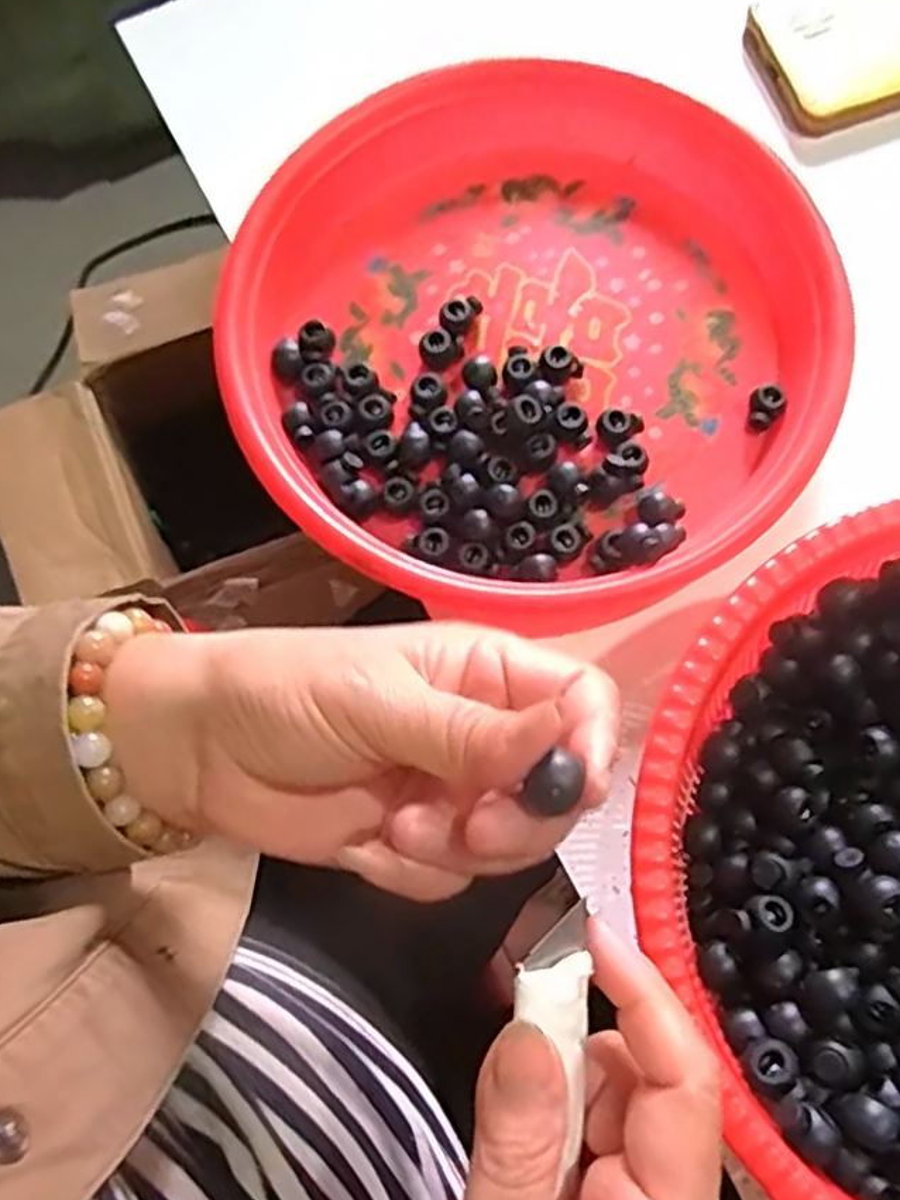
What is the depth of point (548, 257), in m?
0.351
